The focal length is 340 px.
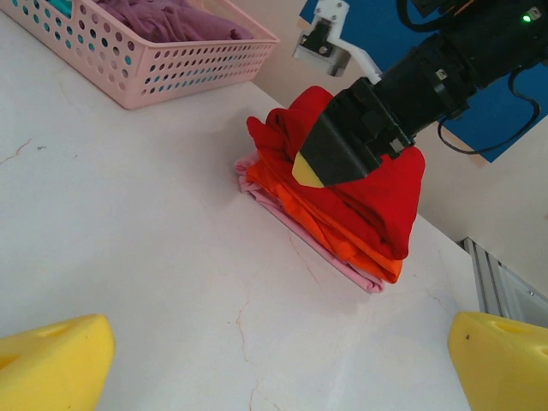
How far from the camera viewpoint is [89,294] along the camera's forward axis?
21.3cm

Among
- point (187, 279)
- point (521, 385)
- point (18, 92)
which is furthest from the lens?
point (18, 92)

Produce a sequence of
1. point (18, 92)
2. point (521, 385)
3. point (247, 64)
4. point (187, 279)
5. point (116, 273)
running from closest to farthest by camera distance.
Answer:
1. point (521, 385)
2. point (116, 273)
3. point (187, 279)
4. point (18, 92)
5. point (247, 64)

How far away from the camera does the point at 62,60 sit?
363mm

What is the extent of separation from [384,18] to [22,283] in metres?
0.583

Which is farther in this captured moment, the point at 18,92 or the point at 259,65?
the point at 259,65

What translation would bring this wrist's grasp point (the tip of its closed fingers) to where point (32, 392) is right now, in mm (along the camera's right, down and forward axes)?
(-49, 2, -28)

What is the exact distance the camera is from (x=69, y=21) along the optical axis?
32.9 cm

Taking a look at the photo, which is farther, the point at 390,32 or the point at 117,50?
the point at 390,32

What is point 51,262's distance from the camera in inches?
8.45

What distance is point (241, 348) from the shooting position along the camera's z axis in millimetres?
241

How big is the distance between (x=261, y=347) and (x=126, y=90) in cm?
28.1

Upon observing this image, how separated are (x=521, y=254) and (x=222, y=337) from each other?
60.7 centimetres

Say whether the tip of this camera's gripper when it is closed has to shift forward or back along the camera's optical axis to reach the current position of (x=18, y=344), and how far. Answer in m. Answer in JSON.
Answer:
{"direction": "back", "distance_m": 0.020}

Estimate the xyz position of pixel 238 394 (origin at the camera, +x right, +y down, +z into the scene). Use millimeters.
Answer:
(-24, 124, 218)

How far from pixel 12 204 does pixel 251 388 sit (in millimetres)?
205

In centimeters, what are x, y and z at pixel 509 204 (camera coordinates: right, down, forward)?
(40.6, -0.1, 57.7)

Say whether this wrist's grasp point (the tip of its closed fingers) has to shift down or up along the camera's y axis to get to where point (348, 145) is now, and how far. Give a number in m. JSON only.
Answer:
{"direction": "up", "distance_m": 0.079}

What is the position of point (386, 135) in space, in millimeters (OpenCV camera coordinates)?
(85, -52, 254)

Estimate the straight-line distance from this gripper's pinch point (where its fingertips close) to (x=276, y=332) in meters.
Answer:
0.184

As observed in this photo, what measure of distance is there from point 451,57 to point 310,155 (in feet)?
0.394

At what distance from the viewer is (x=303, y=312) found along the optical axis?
0.294m

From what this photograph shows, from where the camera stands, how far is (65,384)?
75 millimetres

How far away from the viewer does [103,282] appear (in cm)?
22.3

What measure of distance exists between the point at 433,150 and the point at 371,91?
0.398m

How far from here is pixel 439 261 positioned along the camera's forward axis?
498 millimetres
